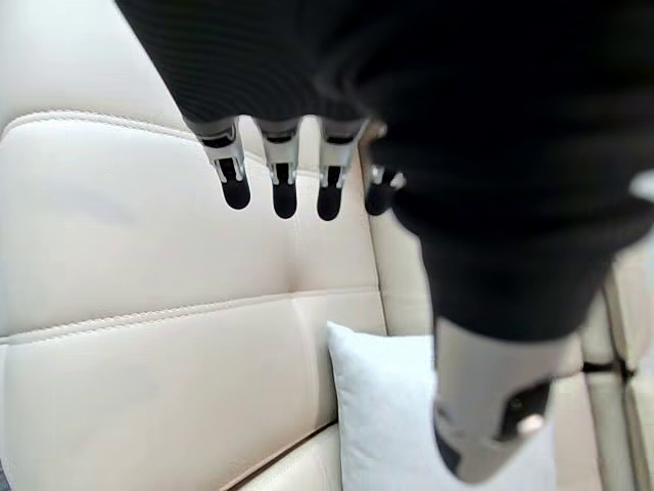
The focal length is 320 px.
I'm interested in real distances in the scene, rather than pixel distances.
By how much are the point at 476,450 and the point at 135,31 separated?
124 mm

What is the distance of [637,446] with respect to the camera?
2.267 ft

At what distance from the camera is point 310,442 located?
470mm

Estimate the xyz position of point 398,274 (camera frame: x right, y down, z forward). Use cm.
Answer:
(14.5, 2.2, 71.9)

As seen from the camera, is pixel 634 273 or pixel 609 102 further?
pixel 634 273

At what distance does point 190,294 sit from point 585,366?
854 mm

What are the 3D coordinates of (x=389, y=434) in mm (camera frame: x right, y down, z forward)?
(88, 263, 500)

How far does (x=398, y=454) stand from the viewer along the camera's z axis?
492 millimetres

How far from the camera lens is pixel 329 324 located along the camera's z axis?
1.779 ft

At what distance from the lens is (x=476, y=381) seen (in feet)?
0.239

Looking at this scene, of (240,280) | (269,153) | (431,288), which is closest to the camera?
(431,288)

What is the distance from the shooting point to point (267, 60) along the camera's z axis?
0.230 ft

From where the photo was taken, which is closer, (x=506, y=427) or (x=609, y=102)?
(x=609, y=102)

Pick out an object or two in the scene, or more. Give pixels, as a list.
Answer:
- white cushion (410,420)

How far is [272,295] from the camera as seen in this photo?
48.7cm

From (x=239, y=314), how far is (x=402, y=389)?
0.286 meters

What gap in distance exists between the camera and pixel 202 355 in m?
0.381
